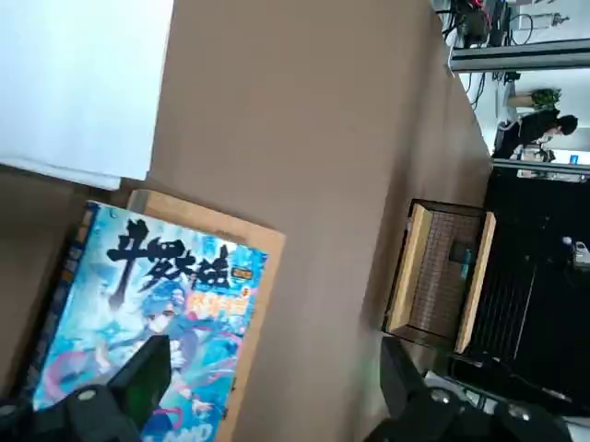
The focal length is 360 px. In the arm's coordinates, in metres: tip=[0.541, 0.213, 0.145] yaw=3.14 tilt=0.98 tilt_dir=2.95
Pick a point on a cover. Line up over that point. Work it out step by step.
Cover: pixel (151, 304)
Going straight down, the gripper lands at: (138, 282)
Offset right in the picture ≈ 0.006 m
Offset up in the picture ≈ -0.018 m
Picture right, in the arm's axes = (cos(yaw), sin(yaw)) = (cos(3.14), sin(3.14)) = (-1.000, 0.002)
Picture up, in the arm's axes = (-sin(yaw), cos(yaw)) = (-0.002, -1.000)
Move = offset right × picture right + offset up × picture up = 0.006 × (-1.000, 0.002) + (-0.018) × (-0.002, -1.000) = (-0.006, 0.018) m
Goal = tip + move = (0.541, 0.213) + (-0.006, 0.018) = (0.535, 0.231) m
Distance to move = √((-0.006)² + 0.018²) = 0.019 m
Lined up to begin with (within 0.02 m)? 0.019 < 0.02, so yes
